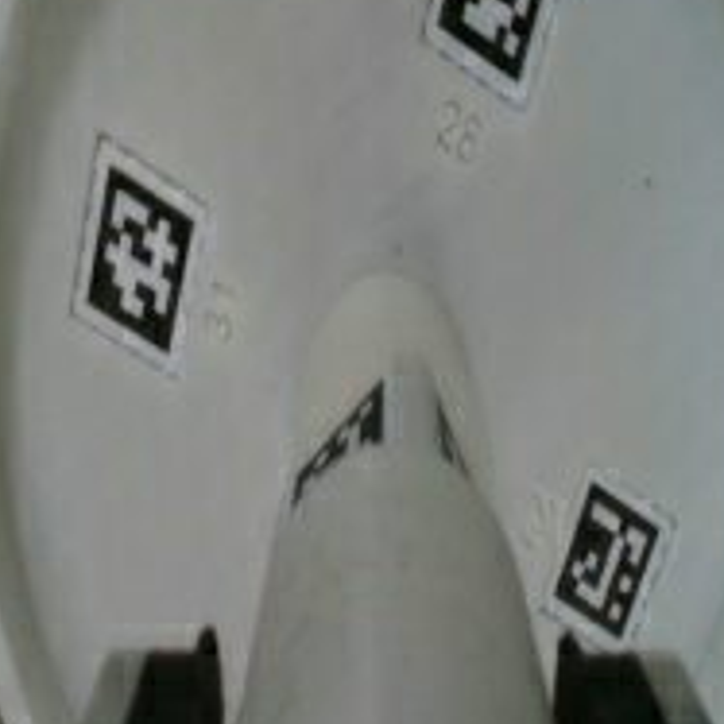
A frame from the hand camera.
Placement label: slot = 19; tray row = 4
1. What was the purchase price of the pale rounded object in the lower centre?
The photo cannot show its price.
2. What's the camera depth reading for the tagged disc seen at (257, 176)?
13.8 cm
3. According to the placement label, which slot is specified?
Slot 19.
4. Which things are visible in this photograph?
The view shows a pale surface bearing printed square markers and faint numbers, a pale rounded object in the lower centre, and dark parts at the bottom corners.
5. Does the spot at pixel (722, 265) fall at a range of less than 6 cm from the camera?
no
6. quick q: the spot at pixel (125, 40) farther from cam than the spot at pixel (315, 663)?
yes
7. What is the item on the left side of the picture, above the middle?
It is a square black-and-white printed marker with a white border.
